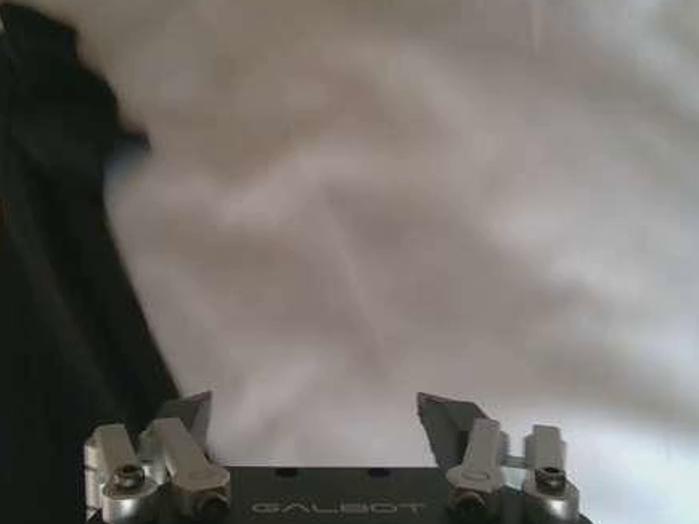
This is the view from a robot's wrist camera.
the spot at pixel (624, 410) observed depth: 27 cm.
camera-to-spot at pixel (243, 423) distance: 31 cm.
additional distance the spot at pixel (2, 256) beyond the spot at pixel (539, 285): 13 cm.
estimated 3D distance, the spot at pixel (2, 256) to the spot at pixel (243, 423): 24 cm.
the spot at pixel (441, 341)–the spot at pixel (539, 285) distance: 5 cm.
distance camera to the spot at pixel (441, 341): 29 cm.
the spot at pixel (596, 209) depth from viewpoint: 29 cm.
